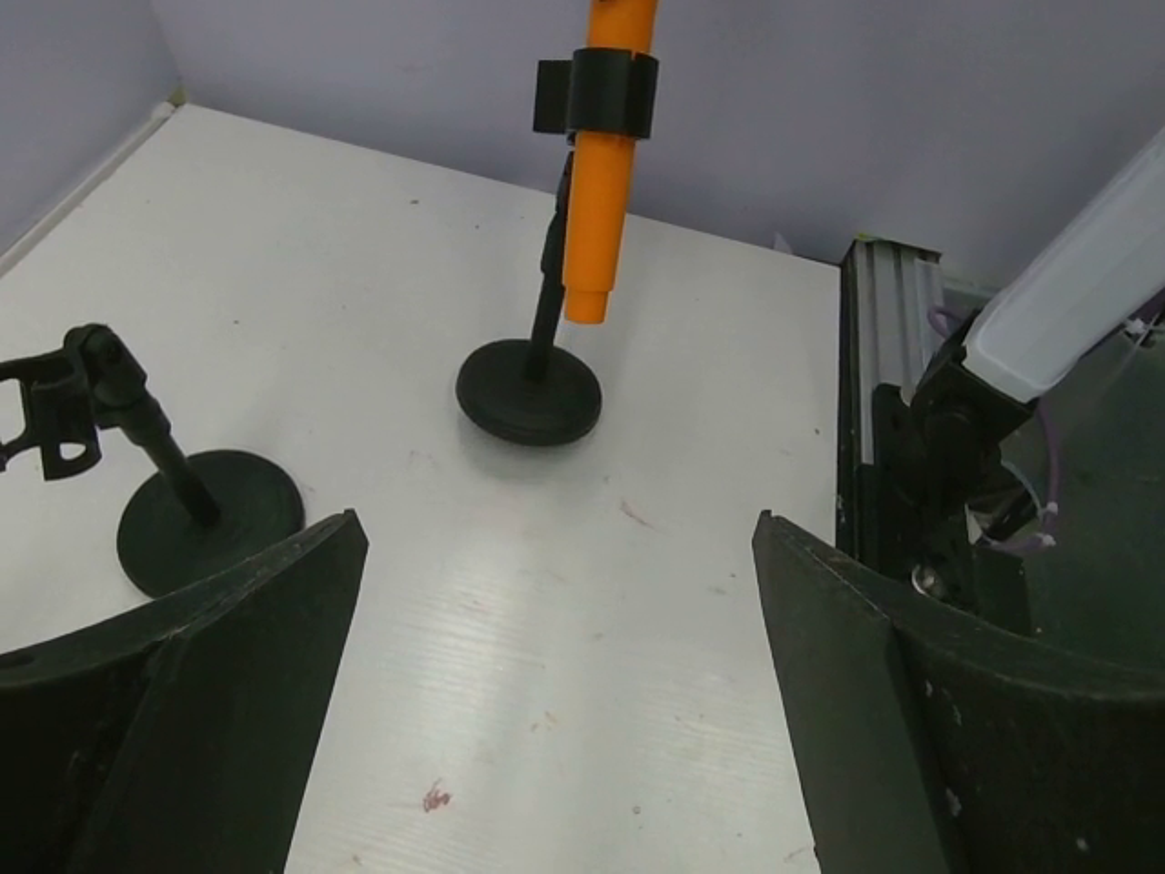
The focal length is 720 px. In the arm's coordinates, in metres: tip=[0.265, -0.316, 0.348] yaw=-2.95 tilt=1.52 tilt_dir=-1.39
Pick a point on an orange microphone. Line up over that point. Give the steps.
Orange microphone: at (608, 190)
Spot straight below the gripper: (511, 819)
Offset right in the picture ~ 0.029 m
Offset up in the picture ~ 0.264 m
Picture right, in the arm's axes = (cos(yaw), sin(yaw)) = (cos(-2.95), sin(-2.95)) = (-0.982, -0.190)
Picture up, in the arm's axes = (-sin(yaw), cos(yaw)) = (0.190, -0.982)
Move = offset right * picture right + offset up * picture up = 0.029 * (-0.982, -0.190) + 0.264 * (0.190, -0.982) = (0.022, -0.265) m
New position = tip + move = (0.265, -0.316) + (0.022, -0.265) = (0.287, -0.581) m
Distance to move = sqrt(0.022**2 + (-0.265)**2) = 0.266 m
Already lined up (within 0.02 m)? 0.266 >= 0.02, so no
